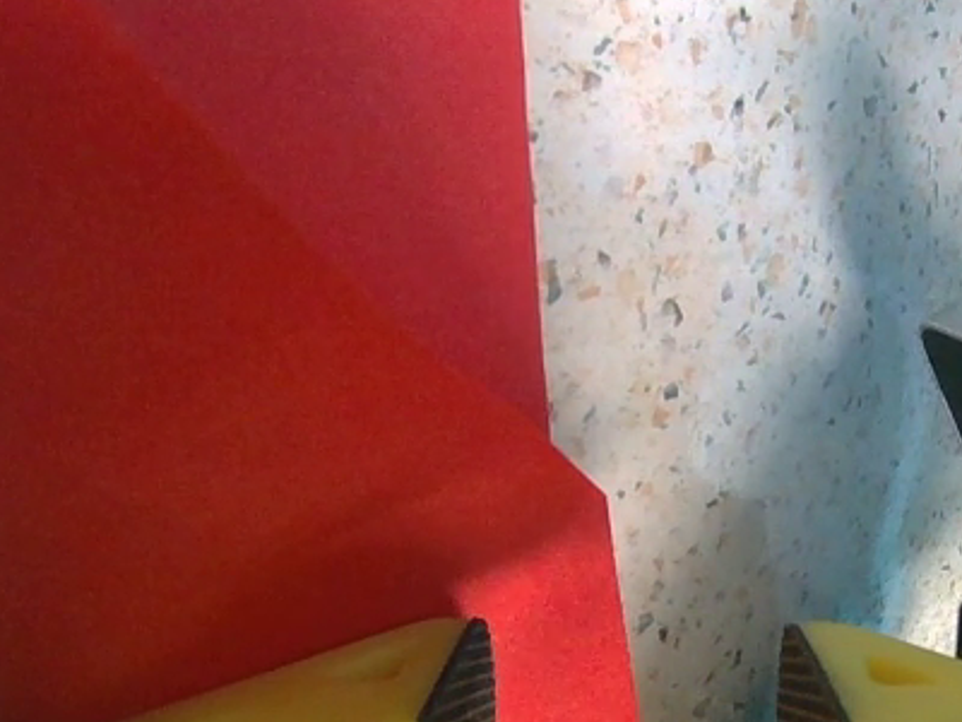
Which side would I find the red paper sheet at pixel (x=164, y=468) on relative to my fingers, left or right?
For the red paper sheet at pixel (x=164, y=468), it's left.
